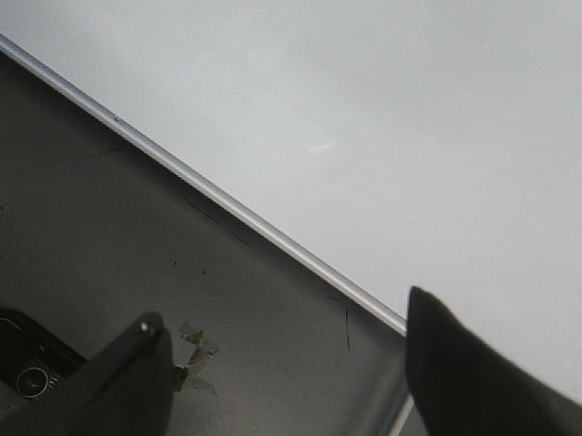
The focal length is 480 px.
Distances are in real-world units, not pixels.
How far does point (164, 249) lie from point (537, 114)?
37.02 inches

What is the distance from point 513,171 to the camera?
36.4 centimetres

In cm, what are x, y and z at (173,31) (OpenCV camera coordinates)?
(-10.0, -15.8, 40.7)

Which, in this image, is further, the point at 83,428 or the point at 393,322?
the point at 393,322

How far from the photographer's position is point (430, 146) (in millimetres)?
376

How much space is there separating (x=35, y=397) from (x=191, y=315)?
0.365 metres

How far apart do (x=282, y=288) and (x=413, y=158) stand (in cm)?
81.7

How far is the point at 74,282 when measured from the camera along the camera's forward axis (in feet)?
3.508

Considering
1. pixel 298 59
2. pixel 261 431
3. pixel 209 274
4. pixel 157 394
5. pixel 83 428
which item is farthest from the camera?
pixel 209 274

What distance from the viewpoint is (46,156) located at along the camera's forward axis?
1146 mm

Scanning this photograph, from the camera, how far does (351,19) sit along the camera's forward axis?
0.351m

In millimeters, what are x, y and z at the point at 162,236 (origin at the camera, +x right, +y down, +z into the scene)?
(-307, 43, 1150)

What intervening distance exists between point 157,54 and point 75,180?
2.708 ft

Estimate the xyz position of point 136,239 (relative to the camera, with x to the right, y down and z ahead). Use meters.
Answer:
(-0.365, 0.050, 1.134)

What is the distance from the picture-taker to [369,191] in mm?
415

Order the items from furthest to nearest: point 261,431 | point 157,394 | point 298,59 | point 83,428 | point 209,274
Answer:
point 209,274
point 261,431
point 298,59
point 157,394
point 83,428

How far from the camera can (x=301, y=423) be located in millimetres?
1088

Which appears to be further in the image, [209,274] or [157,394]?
[209,274]

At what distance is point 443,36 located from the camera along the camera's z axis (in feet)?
1.101

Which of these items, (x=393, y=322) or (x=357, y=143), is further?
(x=393, y=322)

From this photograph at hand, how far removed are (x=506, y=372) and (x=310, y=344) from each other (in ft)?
3.595

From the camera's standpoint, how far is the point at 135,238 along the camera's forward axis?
113.4cm

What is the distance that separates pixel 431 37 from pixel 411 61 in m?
0.021
